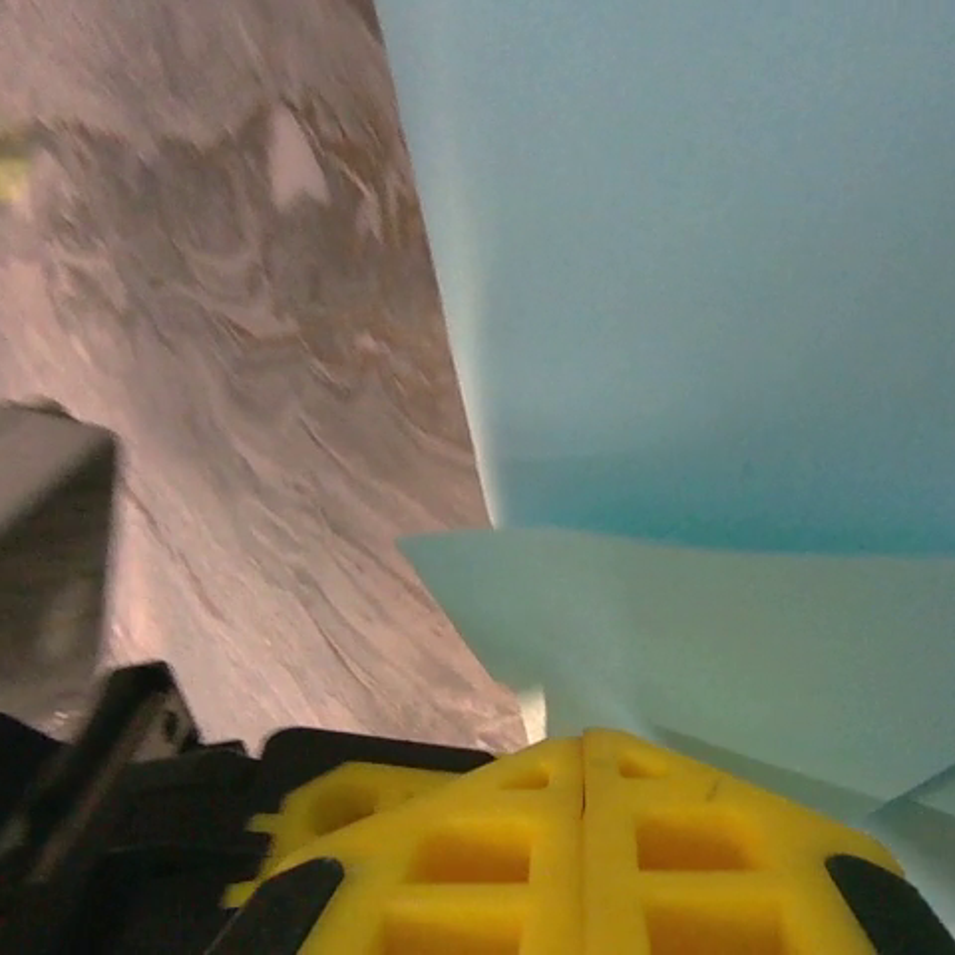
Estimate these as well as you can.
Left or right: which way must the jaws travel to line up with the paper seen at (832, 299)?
right
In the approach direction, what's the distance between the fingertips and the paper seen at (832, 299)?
about 0.8 centimeters
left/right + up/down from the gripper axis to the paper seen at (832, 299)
2.5 centimeters to the right, 5.5 centimeters up
